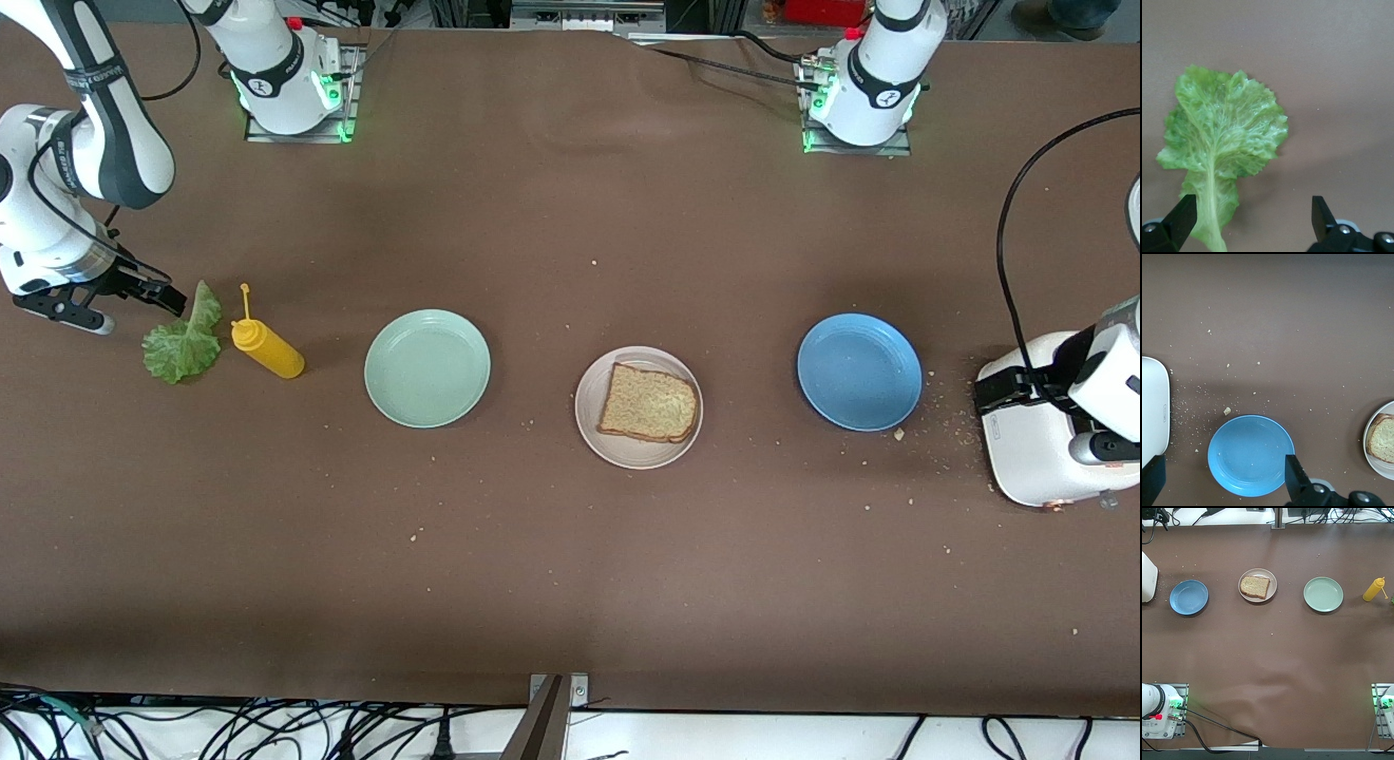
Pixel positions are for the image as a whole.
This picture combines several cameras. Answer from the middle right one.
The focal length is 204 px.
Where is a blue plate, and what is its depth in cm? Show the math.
Location: (1248, 456)
Edges: (1235, 494), (1263, 417)
Apparent span = sqrt((1263 - 1235)^2 + (494 - 417)^2) = 82 px
Physical span: about 19.6 cm
Distance from the camera = focal length * physical span / apparent span = 204 * 19.6 / 82 = 48.8 cm
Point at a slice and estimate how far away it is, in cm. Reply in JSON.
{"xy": [1389, 437], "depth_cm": 45.2}
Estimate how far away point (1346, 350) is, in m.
0.451
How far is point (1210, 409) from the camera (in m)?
0.470
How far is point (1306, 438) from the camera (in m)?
0.479
